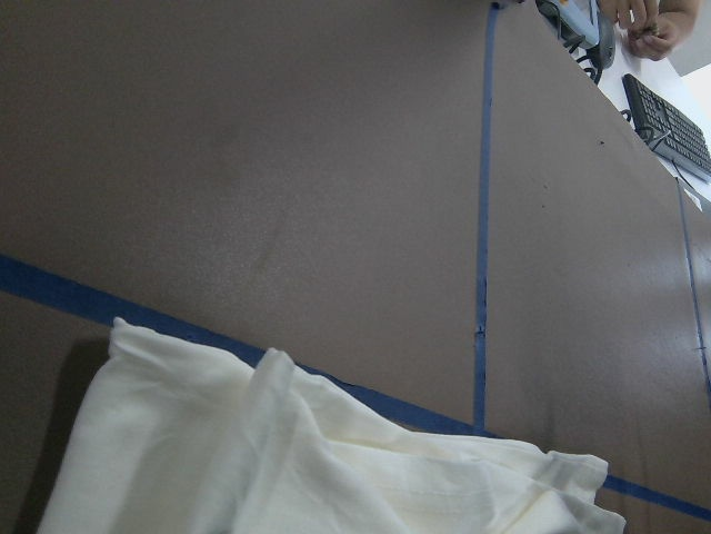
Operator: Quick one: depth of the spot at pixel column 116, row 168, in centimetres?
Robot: ~18.2 centimetres
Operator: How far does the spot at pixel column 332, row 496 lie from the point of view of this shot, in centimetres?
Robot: ~18.1 centimetres
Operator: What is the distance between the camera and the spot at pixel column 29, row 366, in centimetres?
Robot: ~15.0 centimetres
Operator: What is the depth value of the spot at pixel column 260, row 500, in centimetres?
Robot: ~16.7 centimetres
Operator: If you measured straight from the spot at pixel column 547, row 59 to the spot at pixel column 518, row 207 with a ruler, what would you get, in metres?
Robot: ~0.194 metres
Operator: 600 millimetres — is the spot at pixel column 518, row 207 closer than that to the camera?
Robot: Yep
